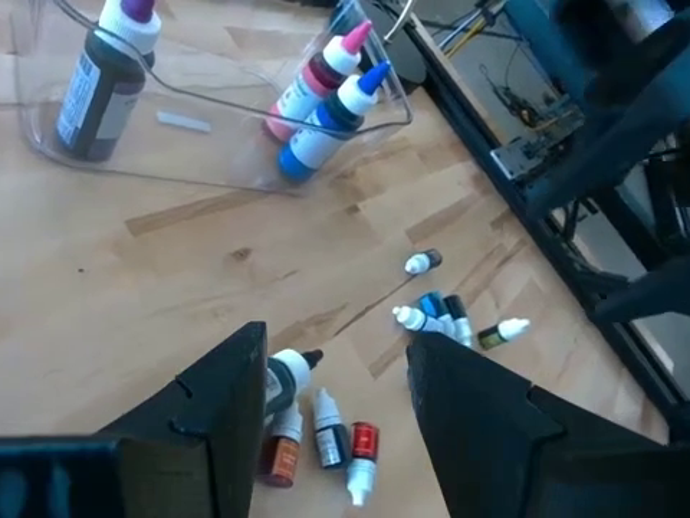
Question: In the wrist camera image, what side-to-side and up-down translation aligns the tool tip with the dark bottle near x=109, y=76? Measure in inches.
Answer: 5in left, then 3in up

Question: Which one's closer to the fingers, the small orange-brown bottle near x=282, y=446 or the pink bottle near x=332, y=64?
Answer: The small orange-brown bottle

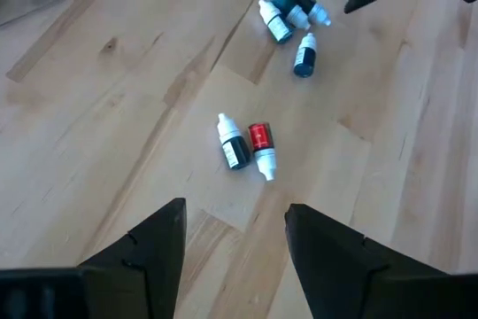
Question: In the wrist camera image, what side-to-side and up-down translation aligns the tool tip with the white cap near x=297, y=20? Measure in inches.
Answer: 3in right, then 4in up

